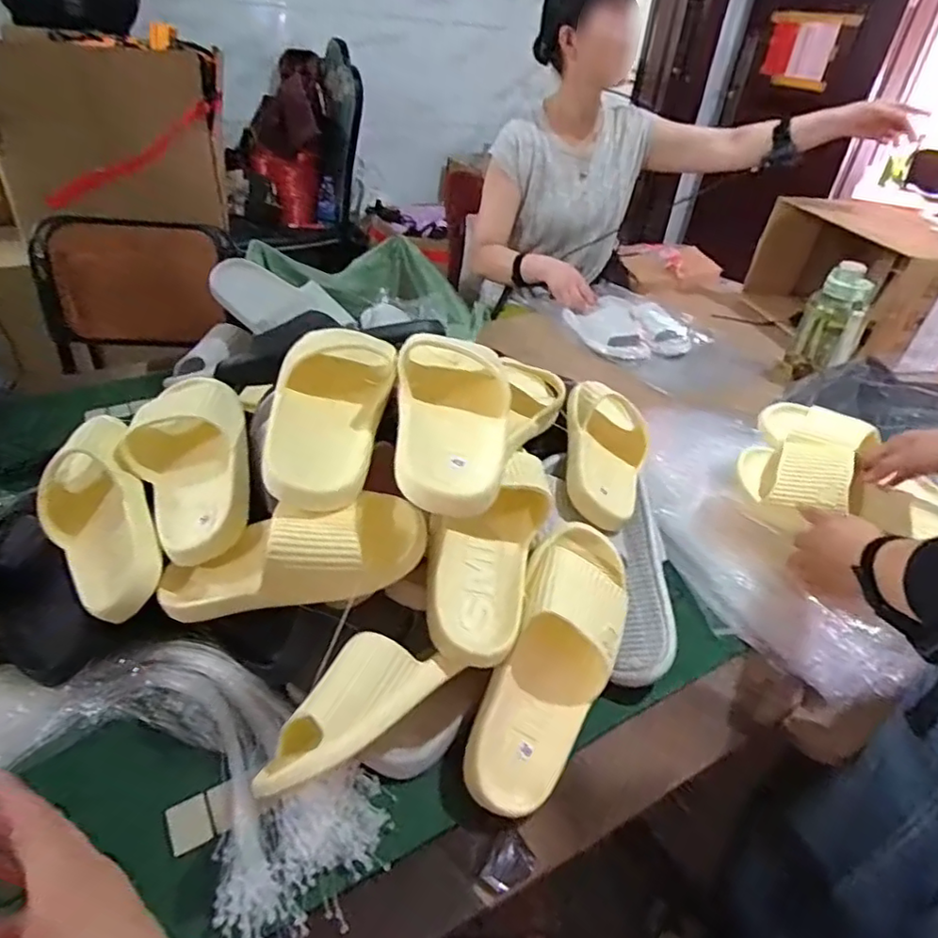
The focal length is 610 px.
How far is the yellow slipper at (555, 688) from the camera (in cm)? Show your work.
Opposite edges: (600, 533), (501, 817)
Physical span parallel to the image plane ≈ 26.6 cm
Span in the image = √((600 − 501)² + (817 − 533)²) = 301 px
Depth = focal length × physical span / span in the image = 610 × 26.6 / 301 = 53.9 cm
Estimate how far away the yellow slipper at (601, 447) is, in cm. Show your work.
Opposite edges: (607, 386), (605, 533)
Physical span parallel to the image plane ≈ 16.6 cm
Span in the image = √((607 − 605)² + (533 − 386)²) = 147 px
Depth = focal length × physical span / span in the image = 610 × 16.6 / 147 = 68.9 cm
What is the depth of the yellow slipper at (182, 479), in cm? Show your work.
Opposite edges: (185, 379), (185, 567)
Physical span parallel to the image plane ≈ 18.9 cm
Span in the image = 567 − 379 = 188 px
Depth = focal length × physical span / span in the image = 610 × 18.9 / 188 = 61.3 cm
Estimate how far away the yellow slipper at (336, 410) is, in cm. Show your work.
Opposite edges: (352, 330), (299, 511)
Physical span parallel to the image plane ≈ 18.5 cm
Span in the image = √((352 − 299)² + (511 − 330)²) = 189 px
Depth = focal length × physical span / span in the image = 610 × 18.5 / 189 = 59.7 cm
